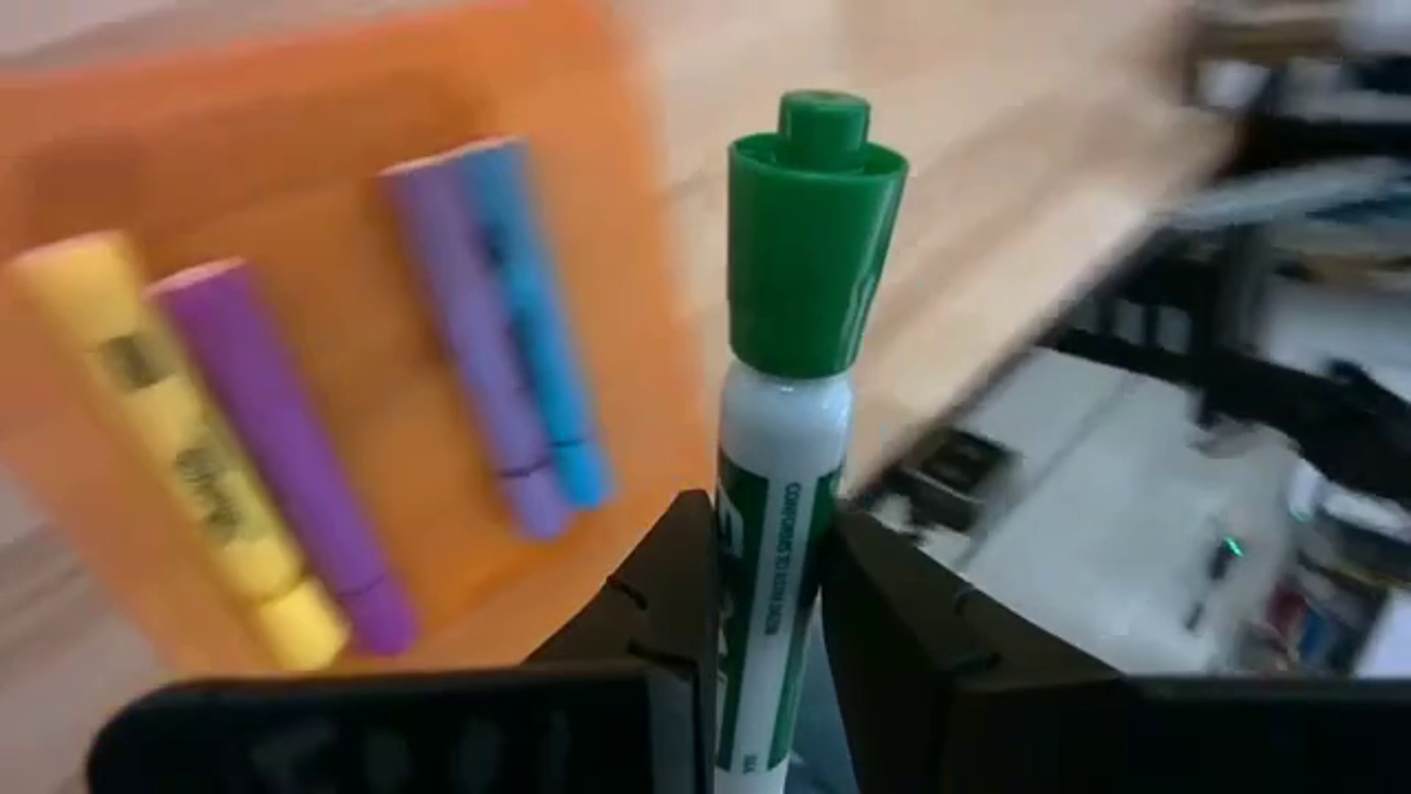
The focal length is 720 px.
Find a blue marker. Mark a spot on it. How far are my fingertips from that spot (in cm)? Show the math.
Where the fingertips would meet: at (778, 528), depth ≈ 11.0 cm
Blue marker: at (492, 164), depth ≈ 18.2 cm
Ahead = object depth − fingertip depth = 18.2 − 11.0 = 7.2 cm
Right of the fingertips ≈ -6.6 cm
Down from the fingertips ≈ -8.0 cm
Straight-line distance = √(ahead² + right² + down²) = √(7.2² + (-6.6)² + (-8.0)²) = 12.6 cm
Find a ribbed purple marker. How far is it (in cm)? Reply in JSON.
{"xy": [208, 298], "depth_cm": 15.4}
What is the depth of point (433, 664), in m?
0.239
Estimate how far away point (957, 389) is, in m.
0.403
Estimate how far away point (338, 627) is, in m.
0.196
